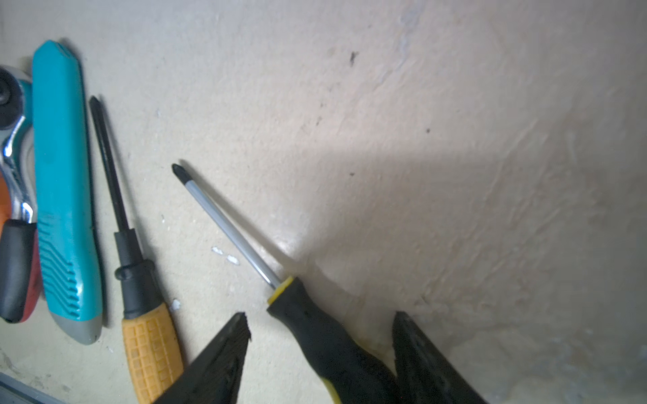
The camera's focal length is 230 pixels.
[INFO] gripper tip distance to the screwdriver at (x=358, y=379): 22mm
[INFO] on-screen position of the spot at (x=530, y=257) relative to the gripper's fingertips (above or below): above
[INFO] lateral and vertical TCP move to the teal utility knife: left 138mm; up 14mm
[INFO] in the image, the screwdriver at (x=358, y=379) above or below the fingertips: below
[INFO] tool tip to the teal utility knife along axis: 43mm
